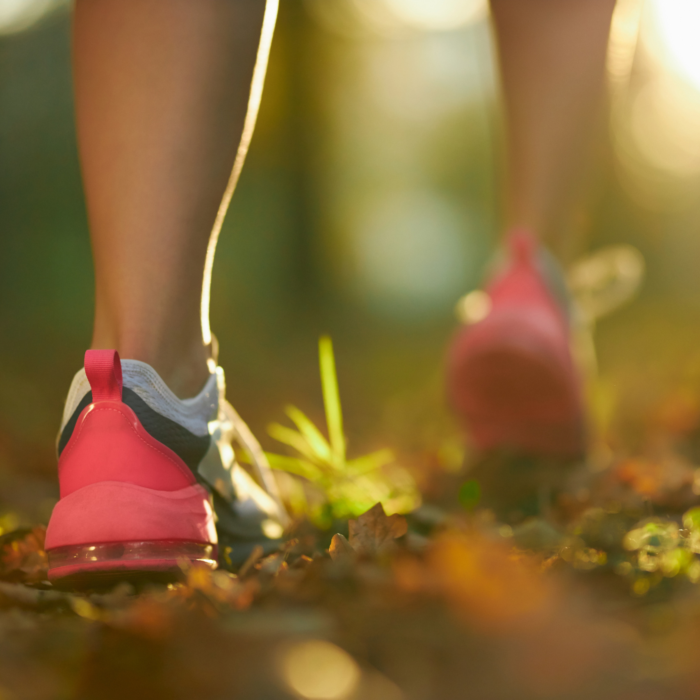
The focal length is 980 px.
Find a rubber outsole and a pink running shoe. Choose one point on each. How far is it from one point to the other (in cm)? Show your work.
Rubber outsole: at (126, 560), depth ≈ 41.7 cm
Pink running shoe: at (122, 492), depth ≈ 42.6 cm
Offset across the image ≈ 2.8 cm
Depth offset = 42.6 - 41.7 = 0.9 cm
Total distance = √(offset across the image² + depth offset²) = √(2.8² + 0.9²) = 2.9 cm
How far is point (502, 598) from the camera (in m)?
0.331
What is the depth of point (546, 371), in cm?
62.1
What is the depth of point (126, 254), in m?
0.451
